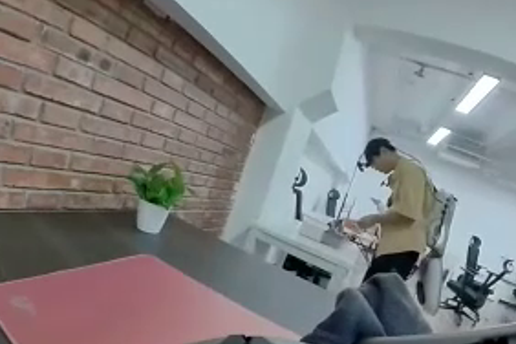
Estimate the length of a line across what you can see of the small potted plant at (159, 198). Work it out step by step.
Actual size ≈ 17.4 cm
Endpoints: (154, 166), (164, 221)
Size in the image = √((164 − 154)² + (221 − 166)²) = 56 px
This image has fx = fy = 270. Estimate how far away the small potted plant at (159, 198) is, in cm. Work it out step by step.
Depth = focal length × actual size / size in the image = 270 × 17.4 / 56 = 83.9 cm
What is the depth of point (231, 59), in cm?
101.5
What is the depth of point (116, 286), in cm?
49.1
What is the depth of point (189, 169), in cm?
122.2
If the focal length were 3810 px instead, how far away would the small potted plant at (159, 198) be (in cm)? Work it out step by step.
Depth = focal length × actual size / size in the image = 3810 × 17.4 / 56 = 1183.8 cm
